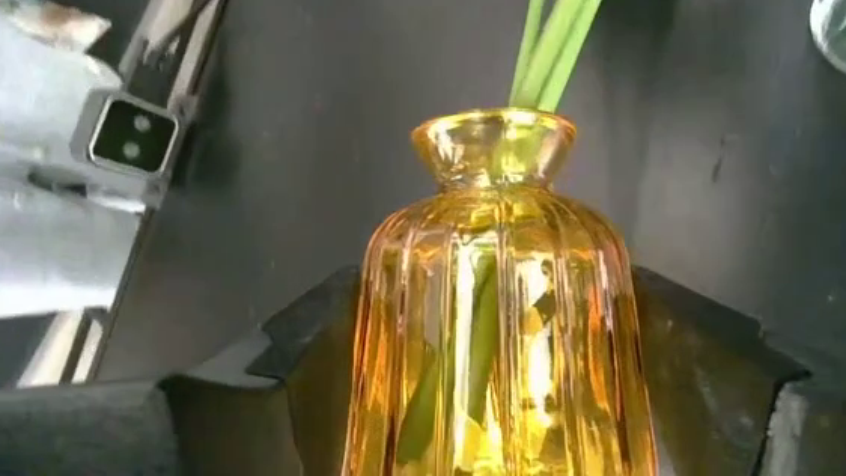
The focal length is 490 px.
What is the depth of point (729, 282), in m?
0.17
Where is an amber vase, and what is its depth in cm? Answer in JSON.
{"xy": [502, 387], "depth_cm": 7.1}
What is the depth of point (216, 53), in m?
0.34
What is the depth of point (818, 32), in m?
0.17
